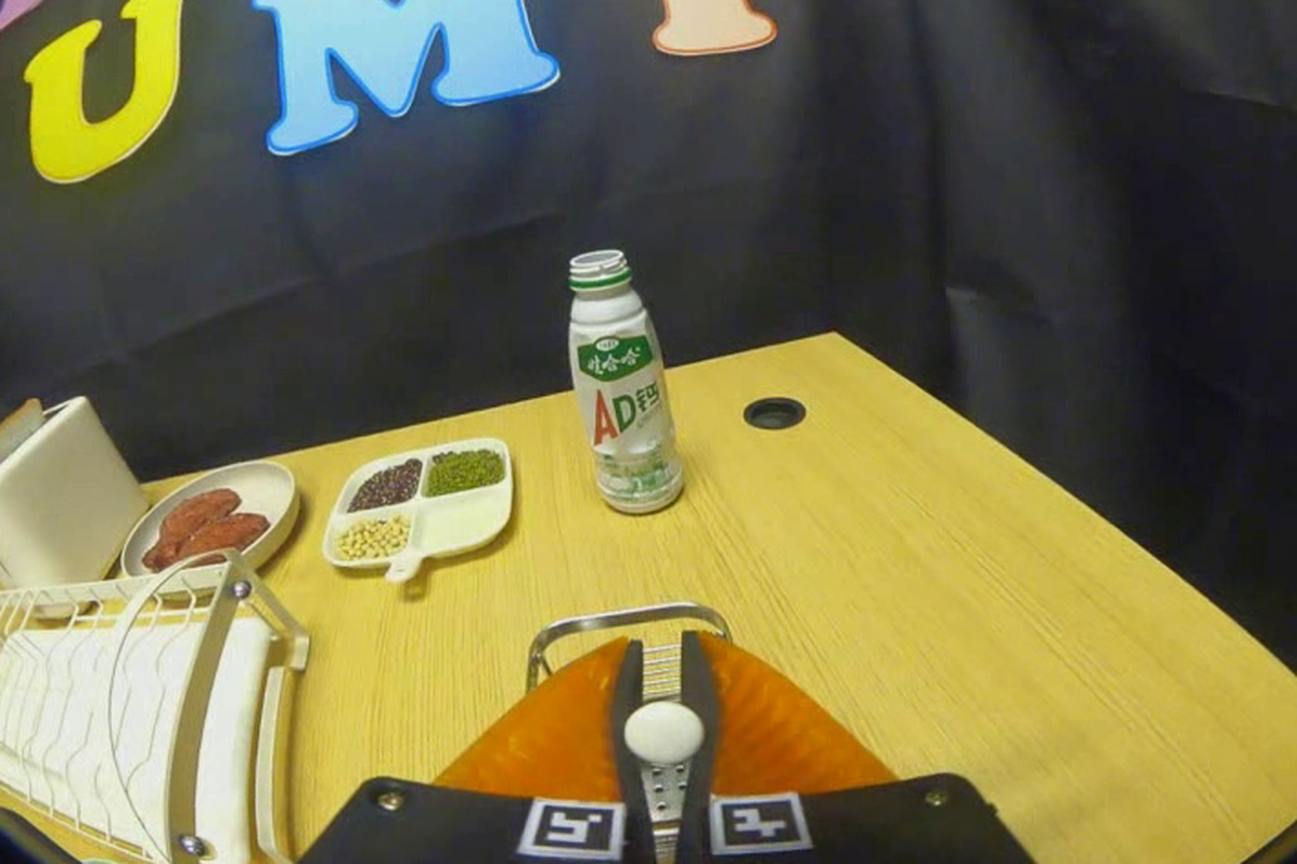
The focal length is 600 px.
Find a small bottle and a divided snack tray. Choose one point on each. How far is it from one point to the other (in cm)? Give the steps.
Small bottle: pixel (609, 335), depth ≈ 33.3 cm
Divided snack tray: pixel (455, 523), depth ≈ 39.5 cm
Offset in the image plane ≈ 18.2 cm
Depth offset = 39.5 − 33.3 = 6.2 cm
Straight-line distance = √(offset in the image plane² + depth offset²) = √(18.2² + 6.2²) = 19.2 cm
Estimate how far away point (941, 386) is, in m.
0.813
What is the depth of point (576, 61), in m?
0.603
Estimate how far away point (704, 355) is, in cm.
79.4
